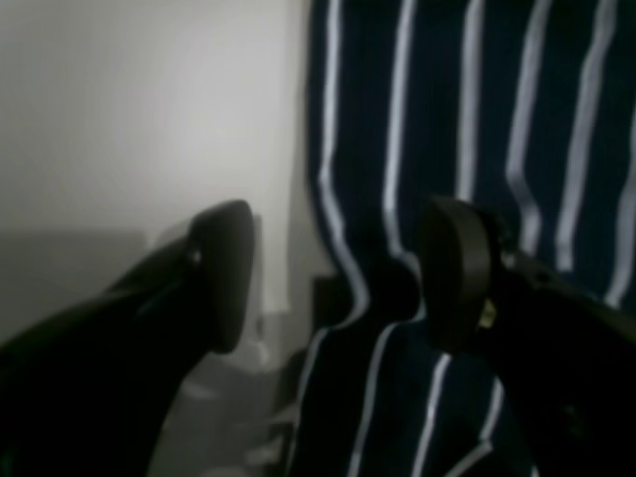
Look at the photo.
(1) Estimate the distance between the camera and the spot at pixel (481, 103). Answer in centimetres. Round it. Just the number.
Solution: 13
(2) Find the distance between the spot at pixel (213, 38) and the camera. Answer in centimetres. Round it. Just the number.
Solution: 13
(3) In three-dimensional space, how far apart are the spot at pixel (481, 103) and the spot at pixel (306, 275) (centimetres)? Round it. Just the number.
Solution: 9
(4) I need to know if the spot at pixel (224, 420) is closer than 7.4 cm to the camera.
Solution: No
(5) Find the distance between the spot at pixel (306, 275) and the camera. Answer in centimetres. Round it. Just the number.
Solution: 13
